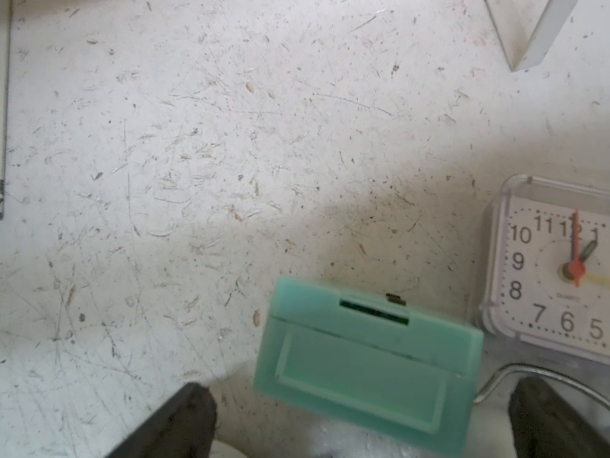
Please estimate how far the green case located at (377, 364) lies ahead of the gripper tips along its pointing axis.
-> 0.7 cm
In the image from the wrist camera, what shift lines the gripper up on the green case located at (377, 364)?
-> 0.5 cm right; 0.6 cm up
